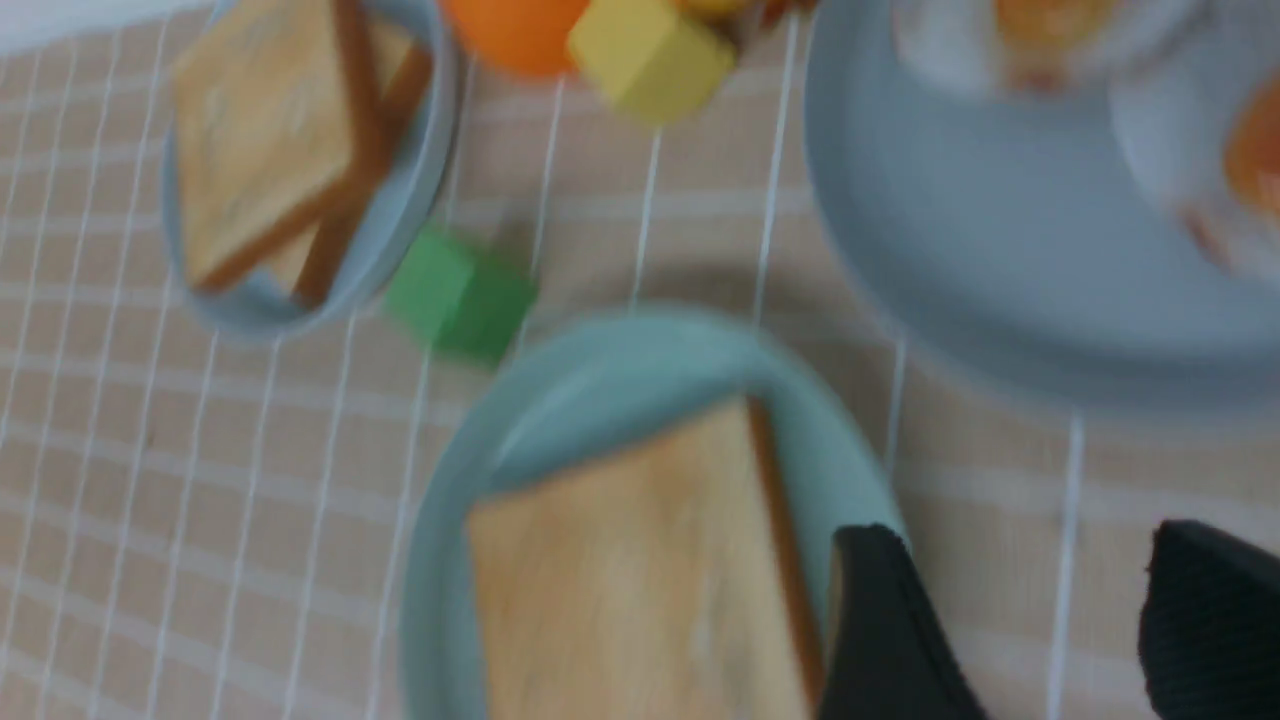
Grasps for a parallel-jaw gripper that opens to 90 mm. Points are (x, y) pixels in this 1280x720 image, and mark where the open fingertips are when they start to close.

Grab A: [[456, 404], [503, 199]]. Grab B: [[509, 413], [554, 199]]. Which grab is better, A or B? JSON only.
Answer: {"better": "A", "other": "slips"}

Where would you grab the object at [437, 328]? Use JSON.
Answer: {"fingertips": [[459, 409], [491, 194]]}

